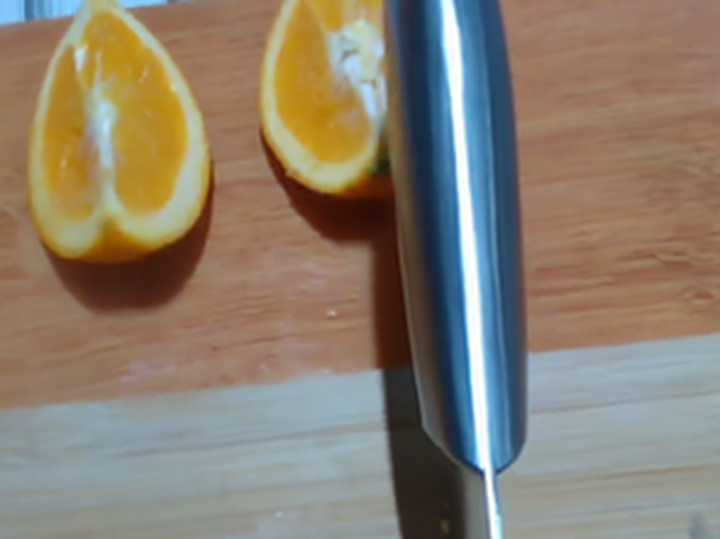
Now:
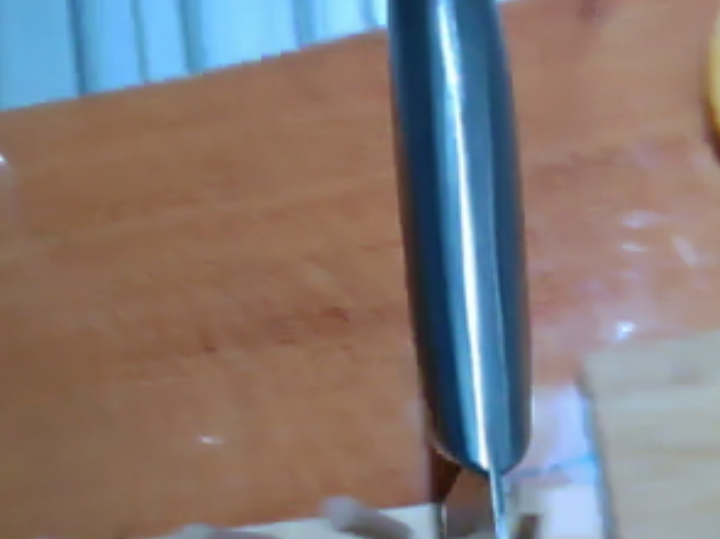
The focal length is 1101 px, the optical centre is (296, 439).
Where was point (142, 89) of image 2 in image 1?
out of view
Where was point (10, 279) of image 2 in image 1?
out of view
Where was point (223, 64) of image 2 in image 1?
out of view
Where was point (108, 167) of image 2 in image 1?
out of view
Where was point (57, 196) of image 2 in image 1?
out of view
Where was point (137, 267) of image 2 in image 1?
out of view
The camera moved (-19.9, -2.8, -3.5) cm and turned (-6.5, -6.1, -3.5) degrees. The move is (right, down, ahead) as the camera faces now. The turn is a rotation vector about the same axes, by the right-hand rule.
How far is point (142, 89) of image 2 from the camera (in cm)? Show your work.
Same point in image 1: out of view, so can't triangulate
Depth by eye ≈ 39.5 cm
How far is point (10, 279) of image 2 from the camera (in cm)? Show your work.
Same point in image 1: out of view, so can't triangulate
Depth by eye ≈ 38.8 cm
